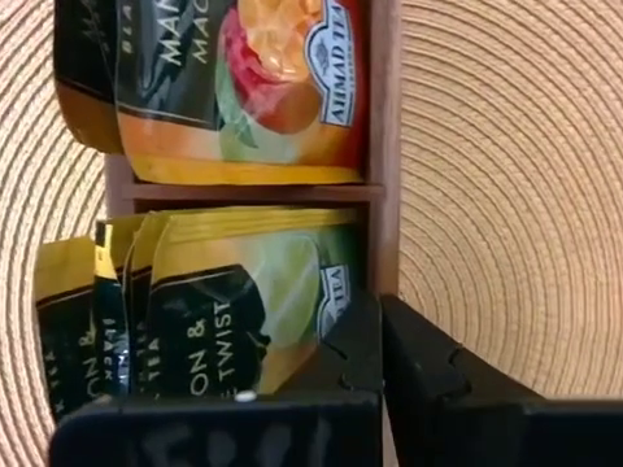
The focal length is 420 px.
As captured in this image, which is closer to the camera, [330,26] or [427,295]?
[330,26]

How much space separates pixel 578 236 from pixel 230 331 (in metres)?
0.139

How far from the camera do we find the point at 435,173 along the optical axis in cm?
15.8

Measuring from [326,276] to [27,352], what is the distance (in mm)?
137

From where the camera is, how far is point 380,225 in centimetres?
11.3

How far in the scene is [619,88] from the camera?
0.150 meters

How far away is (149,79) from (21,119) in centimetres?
12.0

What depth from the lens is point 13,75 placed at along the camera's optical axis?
0.537ft

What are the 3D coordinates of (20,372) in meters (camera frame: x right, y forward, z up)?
(-0.114, 0.173, -0.055)

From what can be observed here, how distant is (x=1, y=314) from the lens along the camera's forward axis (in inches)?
6.77

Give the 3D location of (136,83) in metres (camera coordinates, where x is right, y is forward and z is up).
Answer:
(-0.030, 0.076, 0.026)

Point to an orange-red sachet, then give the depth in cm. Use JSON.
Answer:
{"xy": [256, 90], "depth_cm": 9.1}

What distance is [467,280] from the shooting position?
0.161m

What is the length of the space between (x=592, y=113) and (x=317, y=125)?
118mm

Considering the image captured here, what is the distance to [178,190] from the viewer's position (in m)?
0.098

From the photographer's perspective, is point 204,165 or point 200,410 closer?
point 200,410

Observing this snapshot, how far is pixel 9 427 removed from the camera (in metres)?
0.175
